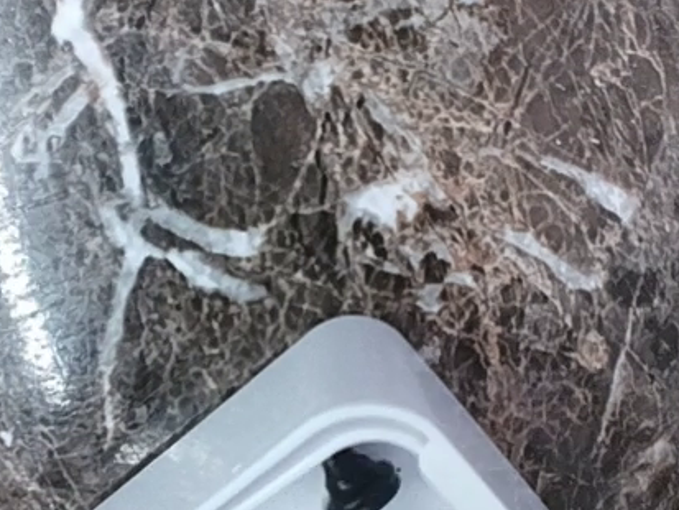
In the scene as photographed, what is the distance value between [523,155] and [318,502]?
0.080m

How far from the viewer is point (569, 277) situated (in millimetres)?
106

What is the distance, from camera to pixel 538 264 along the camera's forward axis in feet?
0.344

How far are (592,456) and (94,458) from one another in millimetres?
112

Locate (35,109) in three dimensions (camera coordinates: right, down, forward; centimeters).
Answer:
(-5.8, -3.0, 9.7)

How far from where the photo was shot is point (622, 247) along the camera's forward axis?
0.344 feet

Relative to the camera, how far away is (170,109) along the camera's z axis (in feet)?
0.321

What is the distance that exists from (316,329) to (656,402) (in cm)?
8.0

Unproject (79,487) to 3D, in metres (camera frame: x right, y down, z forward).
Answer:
(-0.060, 0.053, 0.112)

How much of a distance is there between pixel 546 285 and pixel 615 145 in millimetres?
31

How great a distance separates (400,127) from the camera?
0.100 meters

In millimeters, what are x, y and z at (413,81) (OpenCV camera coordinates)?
(14, -31, 98)

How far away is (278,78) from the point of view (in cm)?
9.8

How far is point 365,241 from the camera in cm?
10.3

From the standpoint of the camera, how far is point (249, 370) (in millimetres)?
107

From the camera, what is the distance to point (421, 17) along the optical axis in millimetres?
96

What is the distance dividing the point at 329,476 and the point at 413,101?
0.073m

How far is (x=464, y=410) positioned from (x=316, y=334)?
1.31 inches
